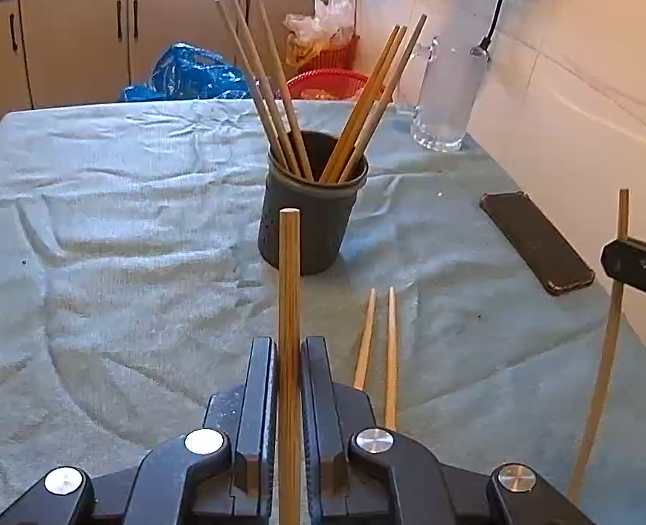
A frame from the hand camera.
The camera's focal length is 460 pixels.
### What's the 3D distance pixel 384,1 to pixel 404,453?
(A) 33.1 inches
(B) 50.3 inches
B

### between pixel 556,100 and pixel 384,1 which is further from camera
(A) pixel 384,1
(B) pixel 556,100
A

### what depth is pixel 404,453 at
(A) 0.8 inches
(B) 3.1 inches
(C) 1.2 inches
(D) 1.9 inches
B

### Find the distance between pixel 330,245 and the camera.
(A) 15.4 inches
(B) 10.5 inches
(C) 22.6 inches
A

